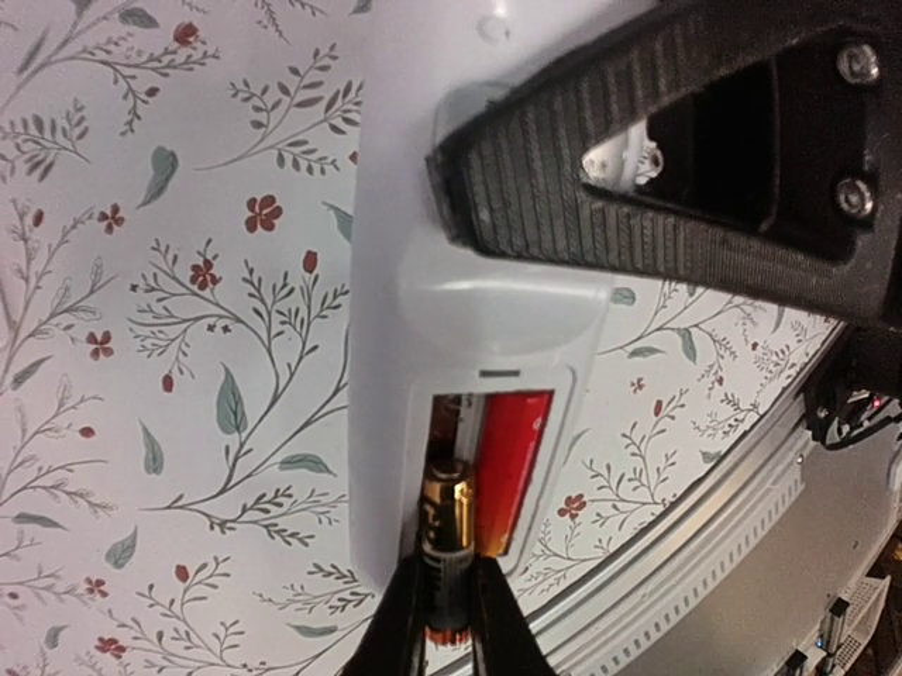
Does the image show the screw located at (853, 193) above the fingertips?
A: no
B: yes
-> B
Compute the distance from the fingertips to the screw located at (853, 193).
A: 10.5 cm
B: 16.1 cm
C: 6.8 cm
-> A
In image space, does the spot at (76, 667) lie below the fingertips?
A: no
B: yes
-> B
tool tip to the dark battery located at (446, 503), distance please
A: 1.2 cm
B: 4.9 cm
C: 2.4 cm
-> C
